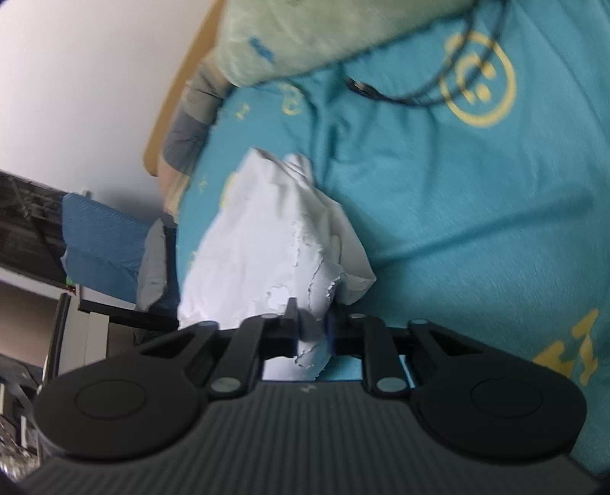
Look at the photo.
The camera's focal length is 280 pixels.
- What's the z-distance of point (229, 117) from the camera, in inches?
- 24.5 inches
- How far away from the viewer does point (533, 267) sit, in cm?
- 10.8 centimeters
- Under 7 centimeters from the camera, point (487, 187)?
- No
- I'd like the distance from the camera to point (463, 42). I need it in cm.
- 16.5 centimeters
